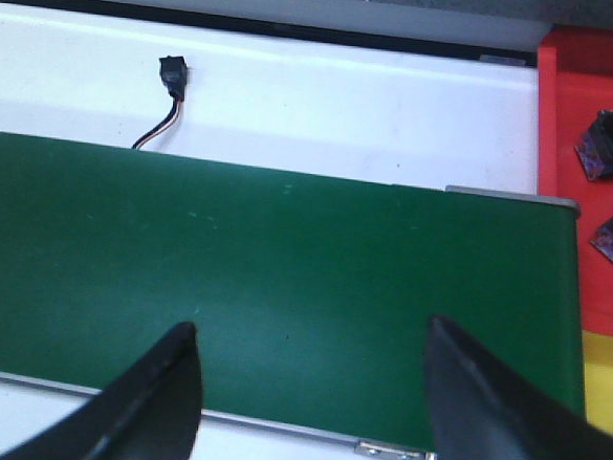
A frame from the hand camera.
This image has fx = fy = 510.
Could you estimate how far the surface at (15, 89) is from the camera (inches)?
17.6 in.
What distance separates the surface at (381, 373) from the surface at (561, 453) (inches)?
Roughly 8.3 in in a straight line.
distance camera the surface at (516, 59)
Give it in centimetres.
43.8 cm.
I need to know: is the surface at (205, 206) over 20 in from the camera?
no
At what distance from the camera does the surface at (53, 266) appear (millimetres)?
I'd estimate 301 mm.
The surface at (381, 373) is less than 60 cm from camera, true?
yes
